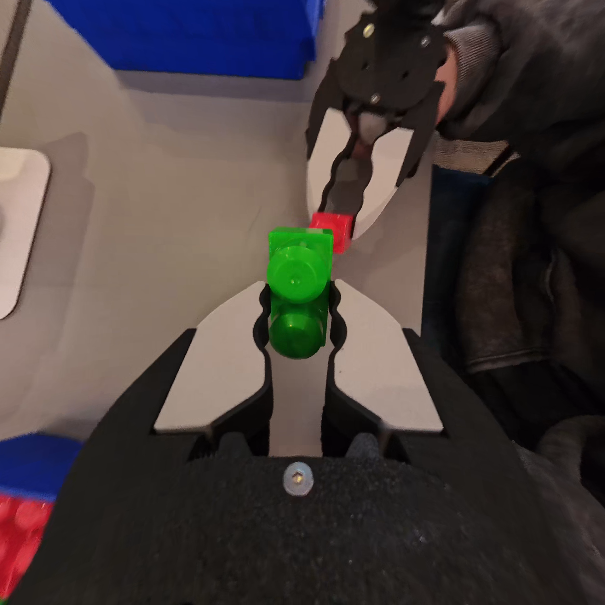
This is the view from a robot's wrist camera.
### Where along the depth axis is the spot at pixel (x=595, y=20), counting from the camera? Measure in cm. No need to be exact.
about 22 cm

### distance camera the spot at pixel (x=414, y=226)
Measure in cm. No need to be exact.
about 30 cm

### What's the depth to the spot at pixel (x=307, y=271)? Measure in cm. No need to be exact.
about 11 cm

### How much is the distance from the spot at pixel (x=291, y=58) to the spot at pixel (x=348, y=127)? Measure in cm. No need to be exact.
about 18 cm

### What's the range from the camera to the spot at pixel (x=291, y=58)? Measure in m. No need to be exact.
about 0.30 m

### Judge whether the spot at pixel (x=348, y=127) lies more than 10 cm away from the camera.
yep

